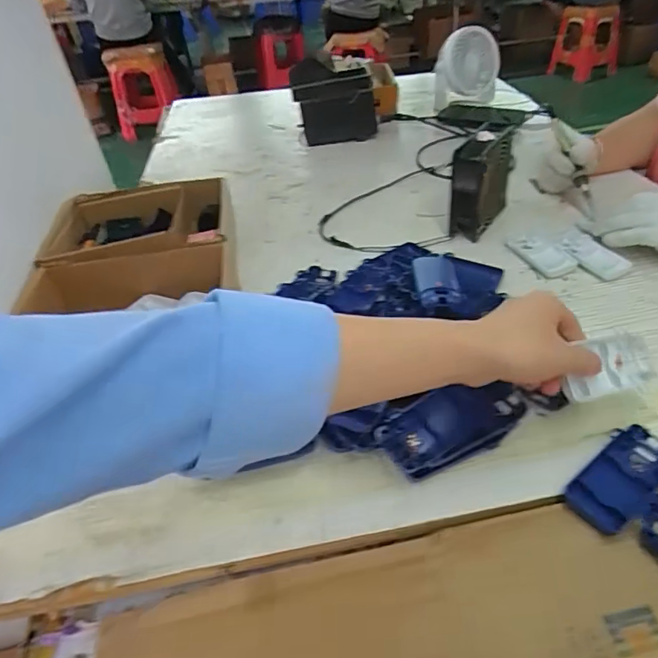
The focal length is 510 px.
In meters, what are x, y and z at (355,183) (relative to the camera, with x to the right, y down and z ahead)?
(0.046, -0.240, 0.831)

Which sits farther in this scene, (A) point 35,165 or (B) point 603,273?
(A) point 35,165

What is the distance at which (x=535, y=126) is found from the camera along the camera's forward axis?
950mm

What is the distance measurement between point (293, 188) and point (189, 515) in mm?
590

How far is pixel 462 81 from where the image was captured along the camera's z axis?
1.088 metres

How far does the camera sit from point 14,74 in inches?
34.39

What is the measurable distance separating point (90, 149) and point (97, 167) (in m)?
0.032

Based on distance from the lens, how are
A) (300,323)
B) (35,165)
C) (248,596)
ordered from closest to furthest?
(300,323), (248,596), (35,165)

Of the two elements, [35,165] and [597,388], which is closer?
[597,388]

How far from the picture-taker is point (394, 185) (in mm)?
813

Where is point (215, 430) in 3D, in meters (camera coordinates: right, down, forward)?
(-0.057, 0.052, 0.273)

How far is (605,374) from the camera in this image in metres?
0.396

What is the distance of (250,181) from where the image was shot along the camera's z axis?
2.974 feet

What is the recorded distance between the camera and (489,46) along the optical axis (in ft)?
3.251

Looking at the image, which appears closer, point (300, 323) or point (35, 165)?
point (300, 323)

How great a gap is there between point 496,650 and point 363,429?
16.4cm

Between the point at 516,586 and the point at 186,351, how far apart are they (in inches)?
10.61

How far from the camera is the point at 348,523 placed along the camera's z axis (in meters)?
0.388

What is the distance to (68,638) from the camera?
0.378 metres

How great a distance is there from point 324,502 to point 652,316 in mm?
391

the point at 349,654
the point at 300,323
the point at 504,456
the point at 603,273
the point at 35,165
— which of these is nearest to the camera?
the point at 300,323

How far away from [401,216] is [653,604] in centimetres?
54.9

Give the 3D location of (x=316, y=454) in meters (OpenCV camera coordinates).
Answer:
(-0.009, 0.105, 0.437)
